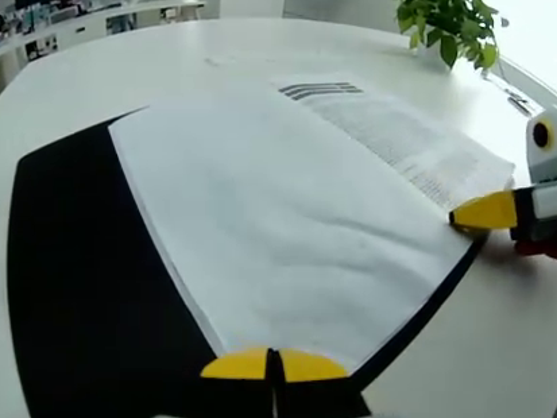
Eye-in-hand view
The depth at the surface at (x=177, y=47) is 49.3 centimetres.
Relative to the surface at (x=146, y=151), the surface at (x=204, y=61) is further back by 19.8 centimetres.
Measured in 3D, the distance from the surface at (x=146, y=151) to the surface at (x=402, y=279) is 21.7 centimetres.
